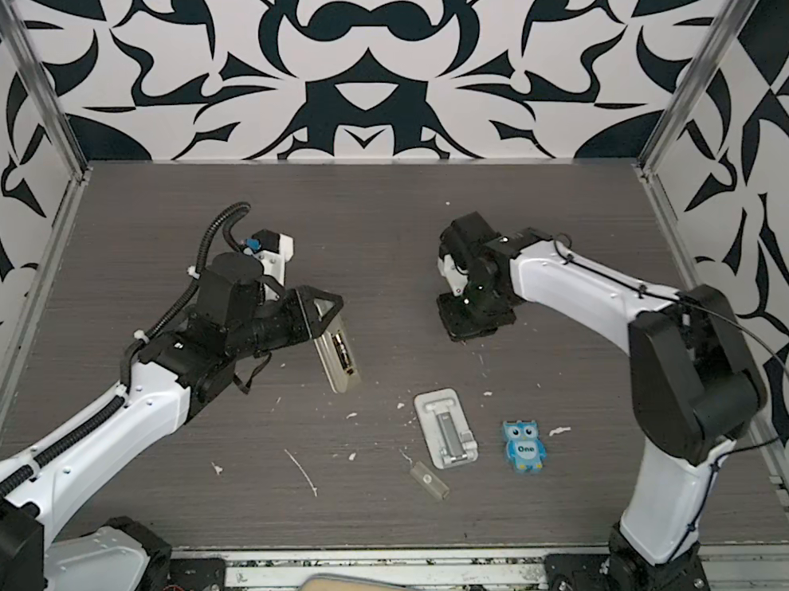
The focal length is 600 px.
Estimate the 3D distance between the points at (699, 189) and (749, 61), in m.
0.243
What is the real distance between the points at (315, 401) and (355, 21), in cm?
62.7
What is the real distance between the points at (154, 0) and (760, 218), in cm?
104.0
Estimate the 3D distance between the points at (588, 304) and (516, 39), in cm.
63.5
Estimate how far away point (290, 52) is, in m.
1.088
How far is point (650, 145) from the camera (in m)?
1.233
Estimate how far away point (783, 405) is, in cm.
90.9
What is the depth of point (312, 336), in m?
0.704
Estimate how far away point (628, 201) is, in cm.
121.3
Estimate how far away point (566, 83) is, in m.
1.148
